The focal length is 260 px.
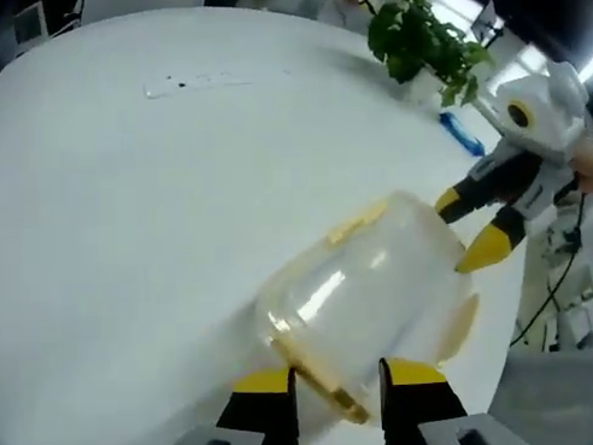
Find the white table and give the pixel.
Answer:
[89,221]

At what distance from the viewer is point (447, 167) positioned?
0.382 metres

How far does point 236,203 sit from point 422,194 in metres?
0.236

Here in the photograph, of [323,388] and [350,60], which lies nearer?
[323,388]

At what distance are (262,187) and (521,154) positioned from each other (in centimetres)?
24.4

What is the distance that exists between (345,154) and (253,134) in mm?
110

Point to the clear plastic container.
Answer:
[360, 292]

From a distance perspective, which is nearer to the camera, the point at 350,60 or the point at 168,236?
the point at 168,236

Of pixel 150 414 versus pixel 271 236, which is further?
pixel 271 236

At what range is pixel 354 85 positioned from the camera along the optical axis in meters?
0.426

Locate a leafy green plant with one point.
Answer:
(424, 40)

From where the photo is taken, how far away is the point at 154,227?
18.1 centimetres

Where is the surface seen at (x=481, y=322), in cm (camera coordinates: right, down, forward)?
(21.7, 11.7, 22.8)

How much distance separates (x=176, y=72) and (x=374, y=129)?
30.7 cm

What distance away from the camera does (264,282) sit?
187mm

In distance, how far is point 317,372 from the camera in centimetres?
10.9

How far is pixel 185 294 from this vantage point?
16.3 centimetres

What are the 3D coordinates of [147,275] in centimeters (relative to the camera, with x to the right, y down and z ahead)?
(-11.0, 3.5, 16.1)

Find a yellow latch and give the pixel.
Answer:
(321, 372)

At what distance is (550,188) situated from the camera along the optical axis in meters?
0.121

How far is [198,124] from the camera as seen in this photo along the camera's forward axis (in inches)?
9.88
